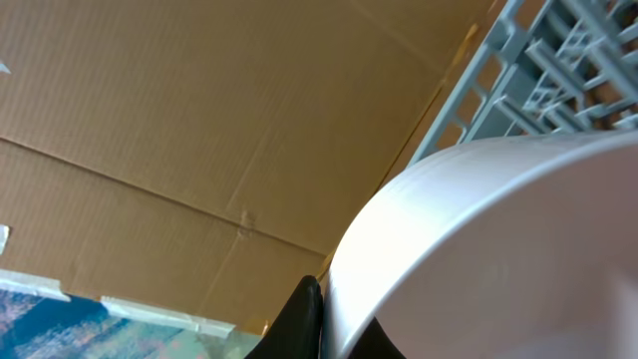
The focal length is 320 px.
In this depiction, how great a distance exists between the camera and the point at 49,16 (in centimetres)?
37.8

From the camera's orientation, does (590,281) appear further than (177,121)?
No

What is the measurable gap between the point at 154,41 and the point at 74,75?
0.11 meters

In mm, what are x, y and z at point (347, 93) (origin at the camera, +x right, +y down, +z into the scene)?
(40, -135, 504)

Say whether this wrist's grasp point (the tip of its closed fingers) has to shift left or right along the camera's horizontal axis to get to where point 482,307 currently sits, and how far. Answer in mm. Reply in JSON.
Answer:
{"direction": "right", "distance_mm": 65}

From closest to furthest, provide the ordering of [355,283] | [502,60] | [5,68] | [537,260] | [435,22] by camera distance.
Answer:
[355,283] → [537,260] → [502,60] → [5,68] → [435,22]

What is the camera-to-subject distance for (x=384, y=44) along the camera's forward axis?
0.49 m

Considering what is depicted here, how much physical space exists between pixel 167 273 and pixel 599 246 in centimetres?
57.1

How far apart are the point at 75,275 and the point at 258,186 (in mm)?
318

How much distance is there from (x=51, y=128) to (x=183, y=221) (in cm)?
21.3

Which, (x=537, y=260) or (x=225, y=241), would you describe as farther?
(x=225, y=241)

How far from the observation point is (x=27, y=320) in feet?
1.69

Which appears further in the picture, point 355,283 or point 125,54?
point 125,54

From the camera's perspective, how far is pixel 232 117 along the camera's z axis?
18.68 inches

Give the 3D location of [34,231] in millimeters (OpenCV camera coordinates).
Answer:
(-416, 75, 464)

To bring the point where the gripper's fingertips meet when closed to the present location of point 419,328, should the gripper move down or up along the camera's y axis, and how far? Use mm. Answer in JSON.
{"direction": "down", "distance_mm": 21}

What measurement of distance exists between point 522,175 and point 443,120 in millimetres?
307

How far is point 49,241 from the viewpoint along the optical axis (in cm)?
47.4

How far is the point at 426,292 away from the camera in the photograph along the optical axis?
0.11m

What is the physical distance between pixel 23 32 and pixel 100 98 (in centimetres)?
9.9

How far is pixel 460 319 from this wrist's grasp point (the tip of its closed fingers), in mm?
66

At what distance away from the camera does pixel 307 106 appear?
49.6 centimetres

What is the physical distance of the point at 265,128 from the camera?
1.616 feet

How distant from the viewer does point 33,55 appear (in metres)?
0.39

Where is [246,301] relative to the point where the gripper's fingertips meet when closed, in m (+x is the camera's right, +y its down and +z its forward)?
(-0.139, 0.194, 0.510)

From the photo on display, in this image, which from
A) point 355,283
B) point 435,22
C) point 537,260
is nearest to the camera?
point 355,283

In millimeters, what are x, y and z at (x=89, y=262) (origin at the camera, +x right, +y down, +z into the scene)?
(-363, 129, 501)
